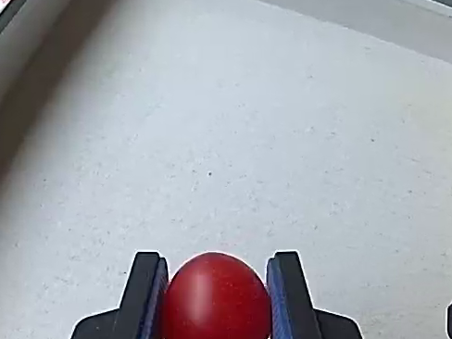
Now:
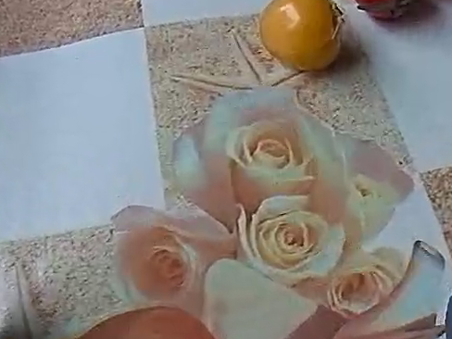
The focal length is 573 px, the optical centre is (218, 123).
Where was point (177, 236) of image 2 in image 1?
out of view
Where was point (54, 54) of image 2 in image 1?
out of view
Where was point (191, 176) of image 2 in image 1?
out of view
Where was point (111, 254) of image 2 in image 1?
out of view
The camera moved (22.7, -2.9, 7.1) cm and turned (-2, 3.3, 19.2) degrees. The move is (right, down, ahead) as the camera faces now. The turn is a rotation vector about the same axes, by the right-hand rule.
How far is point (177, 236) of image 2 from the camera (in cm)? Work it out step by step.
In image 1: out of view, so can't triangulate
Depth by eye: about 12.9 cm
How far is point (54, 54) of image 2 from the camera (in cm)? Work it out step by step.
In image 1: out of view, so can't triangulate
Depth by eye: about 17.1 cm
